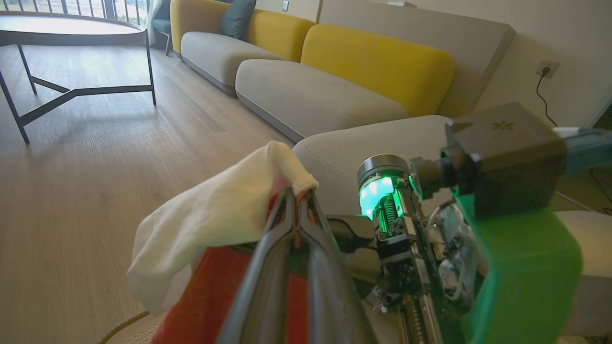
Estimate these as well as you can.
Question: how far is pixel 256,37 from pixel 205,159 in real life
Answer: about 5.7 feet

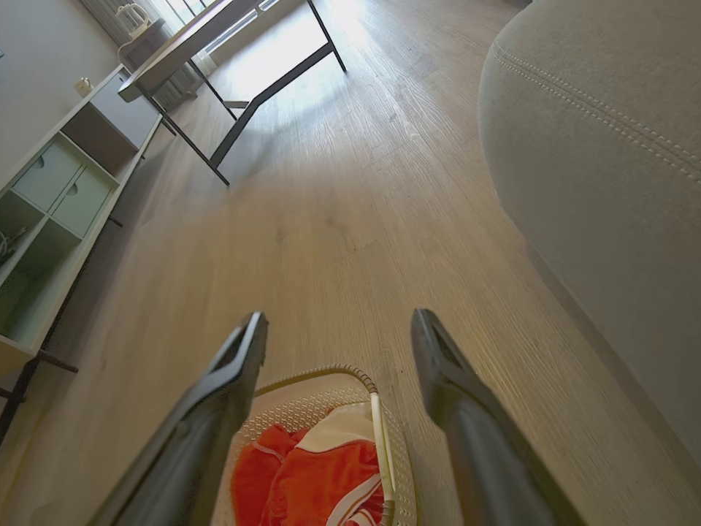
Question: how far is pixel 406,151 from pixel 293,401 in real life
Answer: about 2.3 feet

